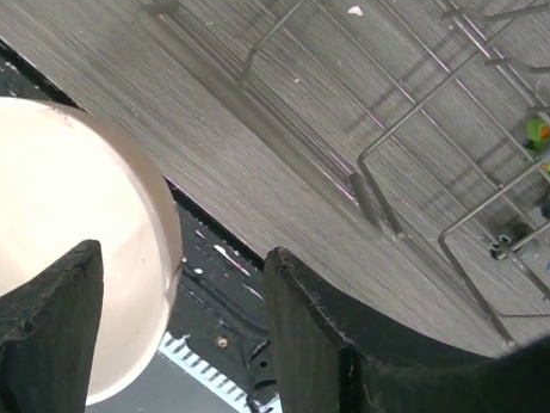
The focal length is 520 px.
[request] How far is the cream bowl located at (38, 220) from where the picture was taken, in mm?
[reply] 209 mm
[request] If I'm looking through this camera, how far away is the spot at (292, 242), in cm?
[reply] 44.6 cm
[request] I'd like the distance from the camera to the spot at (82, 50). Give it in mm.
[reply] 380 mm
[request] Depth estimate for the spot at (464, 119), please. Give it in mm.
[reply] 410 mm
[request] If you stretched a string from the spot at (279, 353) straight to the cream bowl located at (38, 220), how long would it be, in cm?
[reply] 13.8 cm
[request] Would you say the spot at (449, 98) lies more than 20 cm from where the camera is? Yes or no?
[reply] Yes
